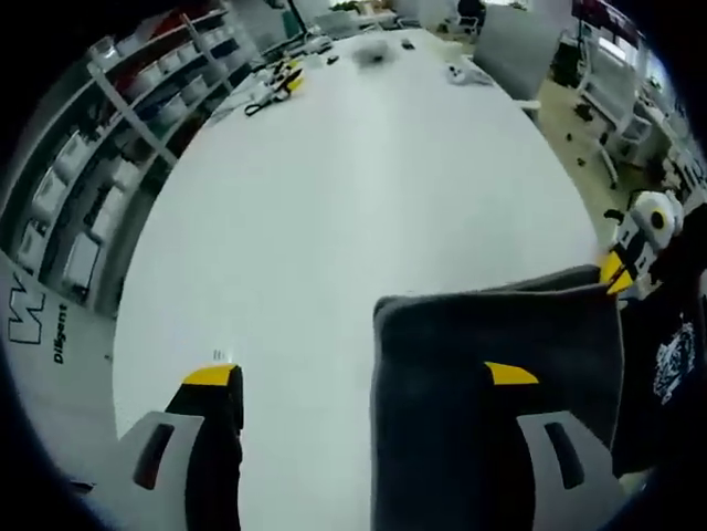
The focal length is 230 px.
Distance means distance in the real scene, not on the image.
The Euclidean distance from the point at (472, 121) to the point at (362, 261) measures 0.358 m.
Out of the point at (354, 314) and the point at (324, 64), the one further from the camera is the point at (324, 64).
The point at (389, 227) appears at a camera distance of 0.304 m.
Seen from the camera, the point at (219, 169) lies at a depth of 0.511 m.
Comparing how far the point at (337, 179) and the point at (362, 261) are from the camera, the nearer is the point at (362, 261).
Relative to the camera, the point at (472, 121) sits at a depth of 0.357 m.
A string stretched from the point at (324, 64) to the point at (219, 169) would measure 0.645 m.
